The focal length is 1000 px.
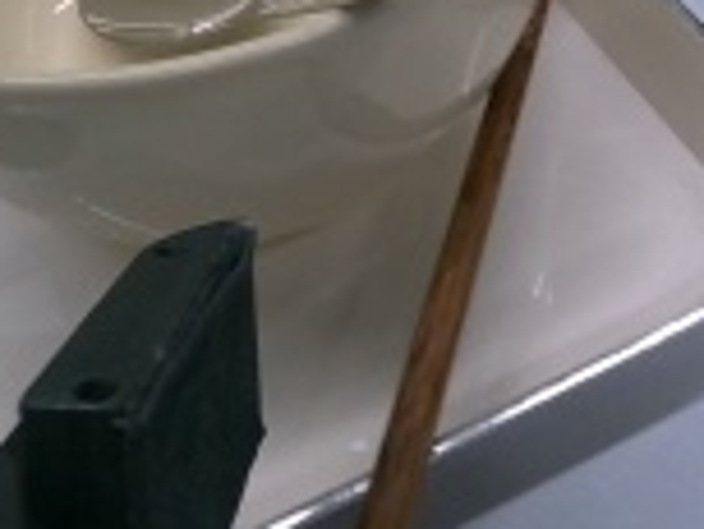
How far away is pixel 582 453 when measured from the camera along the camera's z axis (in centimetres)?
14.9

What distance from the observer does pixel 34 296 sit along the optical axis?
176 millimetres

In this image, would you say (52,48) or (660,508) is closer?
(660,508)

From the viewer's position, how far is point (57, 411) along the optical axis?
0.07m

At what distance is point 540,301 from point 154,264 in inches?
3.44

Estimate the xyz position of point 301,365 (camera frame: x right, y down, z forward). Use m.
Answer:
(-0.008, 0.016, 0.162)

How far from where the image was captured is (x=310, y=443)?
154mm

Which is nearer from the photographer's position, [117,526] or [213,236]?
[117,526]

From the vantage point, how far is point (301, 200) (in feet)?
0.47

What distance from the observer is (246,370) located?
0.303 ft

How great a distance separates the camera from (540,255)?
16.7cm

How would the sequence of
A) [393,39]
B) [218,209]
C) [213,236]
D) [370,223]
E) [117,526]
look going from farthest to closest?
1. [370,223]
2. [218,209]
3. [393,39]
4. [213,236]
5. [117,526]

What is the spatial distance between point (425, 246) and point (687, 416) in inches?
2.02

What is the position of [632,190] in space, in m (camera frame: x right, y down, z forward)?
(0.049, -0.013, 0.171)

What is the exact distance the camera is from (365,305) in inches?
6.53

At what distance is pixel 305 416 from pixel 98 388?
87 mm

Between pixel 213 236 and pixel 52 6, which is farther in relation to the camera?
pixel 52 6

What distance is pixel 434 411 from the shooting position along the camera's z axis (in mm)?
131

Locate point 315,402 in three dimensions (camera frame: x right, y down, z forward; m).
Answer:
(-0.005, 0.022, 0.158)

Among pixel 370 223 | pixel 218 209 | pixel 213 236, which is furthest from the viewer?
pixel 370 223

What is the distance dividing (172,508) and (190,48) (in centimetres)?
11.6
